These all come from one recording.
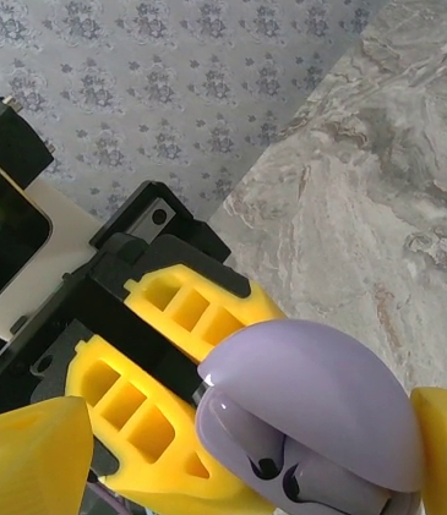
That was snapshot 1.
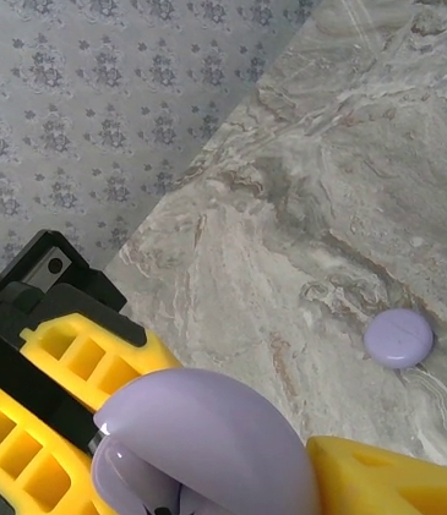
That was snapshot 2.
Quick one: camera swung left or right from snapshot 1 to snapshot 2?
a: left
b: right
b
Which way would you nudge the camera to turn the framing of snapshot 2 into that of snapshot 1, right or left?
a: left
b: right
a
